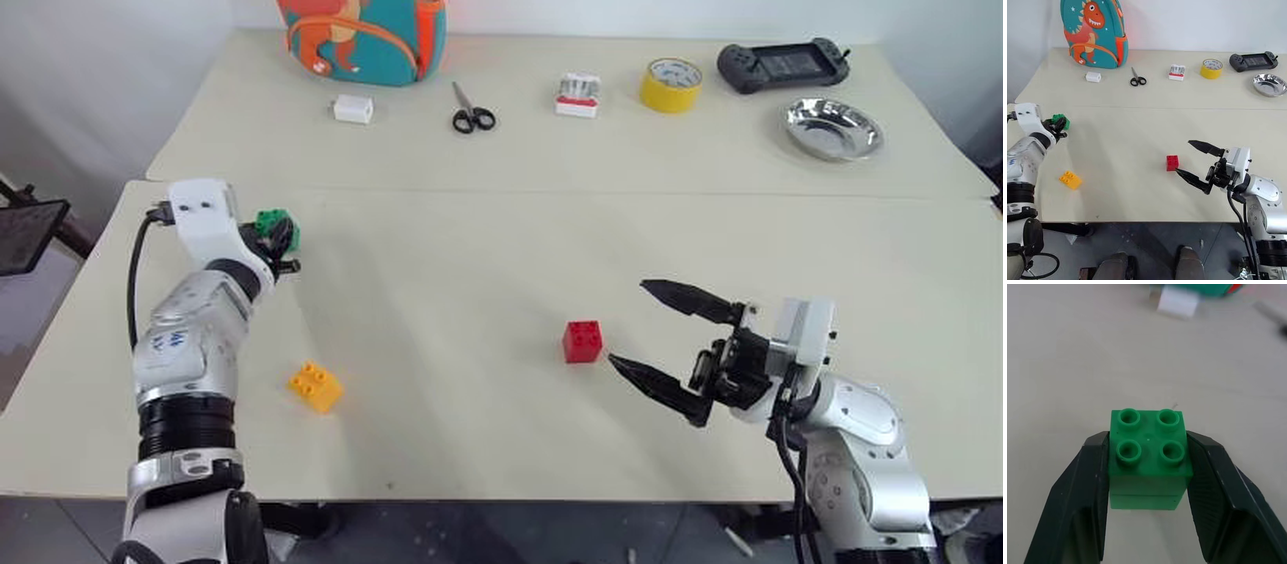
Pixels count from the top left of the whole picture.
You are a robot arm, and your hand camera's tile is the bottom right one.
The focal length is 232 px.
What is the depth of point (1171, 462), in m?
0.080
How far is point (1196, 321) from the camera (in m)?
0.287
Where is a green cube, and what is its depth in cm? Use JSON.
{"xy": [1148, 454], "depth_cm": 8.6}
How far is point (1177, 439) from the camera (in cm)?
9.0
